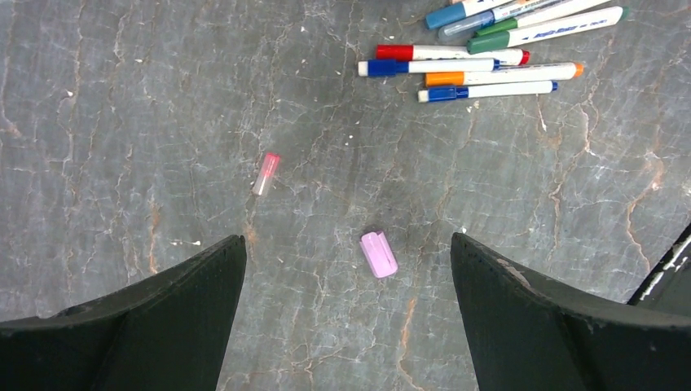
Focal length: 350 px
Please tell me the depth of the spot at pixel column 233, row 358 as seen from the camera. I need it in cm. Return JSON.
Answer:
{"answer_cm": 36.7}
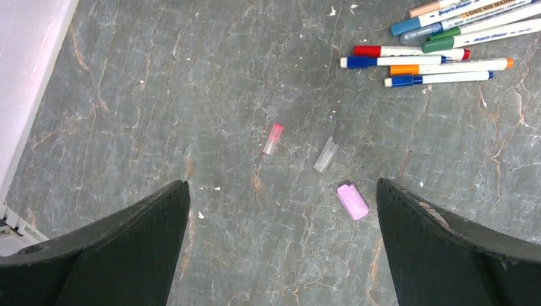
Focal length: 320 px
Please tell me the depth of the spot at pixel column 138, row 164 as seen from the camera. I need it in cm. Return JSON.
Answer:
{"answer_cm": 47.2}
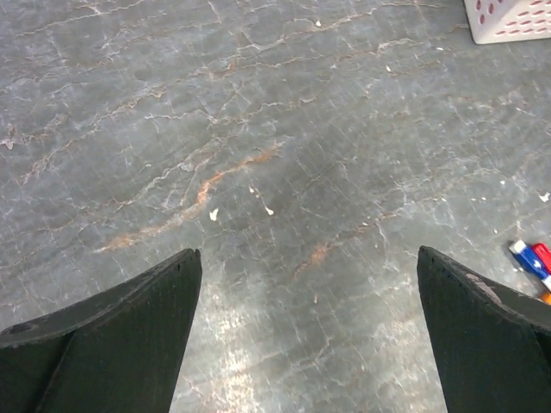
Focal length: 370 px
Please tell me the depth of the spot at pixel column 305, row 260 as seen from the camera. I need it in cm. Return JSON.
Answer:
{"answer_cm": 32.2}
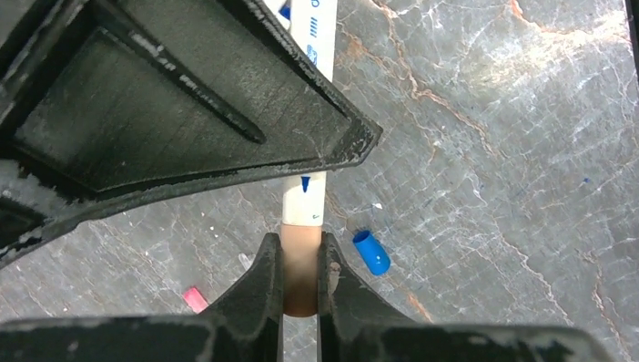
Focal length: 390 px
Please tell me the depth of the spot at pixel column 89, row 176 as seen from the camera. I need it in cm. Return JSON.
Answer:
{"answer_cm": 8.5}
